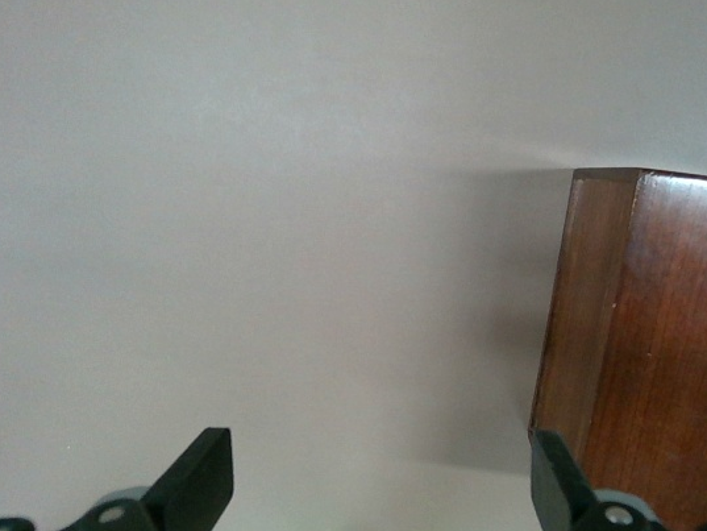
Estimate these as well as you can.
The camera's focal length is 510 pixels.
> How far forward of the tool tip is the box located at <699, 364>, along the tool axis? Round it. Spell it out.
twenty-six centimetres
> is the gripper right of the box located at <699, 364>
True or false?
false
